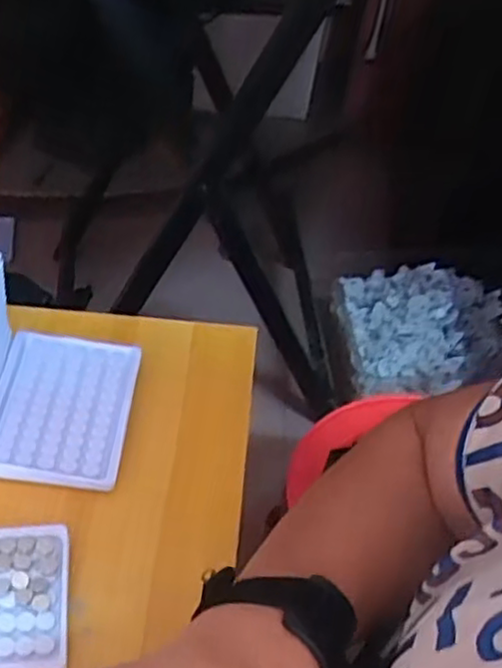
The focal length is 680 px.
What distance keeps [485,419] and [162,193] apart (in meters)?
1.252

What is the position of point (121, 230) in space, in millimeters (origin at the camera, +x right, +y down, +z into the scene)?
(-284, -205, 1512)

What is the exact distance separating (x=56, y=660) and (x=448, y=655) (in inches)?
8.93

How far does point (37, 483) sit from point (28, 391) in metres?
0.074

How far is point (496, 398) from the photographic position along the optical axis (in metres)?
0.315

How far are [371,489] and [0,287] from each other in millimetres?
285

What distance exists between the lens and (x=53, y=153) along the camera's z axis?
56.14 inches

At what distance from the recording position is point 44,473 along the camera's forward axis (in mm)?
430

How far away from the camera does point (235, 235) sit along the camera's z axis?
0.887 metres

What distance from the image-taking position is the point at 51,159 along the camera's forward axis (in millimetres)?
1433

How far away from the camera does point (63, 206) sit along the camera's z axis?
141.4 centimetres

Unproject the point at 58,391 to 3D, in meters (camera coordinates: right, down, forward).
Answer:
(-0.141, 0.041, 0.485)

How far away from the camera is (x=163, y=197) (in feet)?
4.916

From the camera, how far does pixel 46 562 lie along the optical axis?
38.8 centimetres

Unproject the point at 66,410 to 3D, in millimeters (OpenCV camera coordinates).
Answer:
(-133, 54, 476)

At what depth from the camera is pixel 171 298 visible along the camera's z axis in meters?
1.384
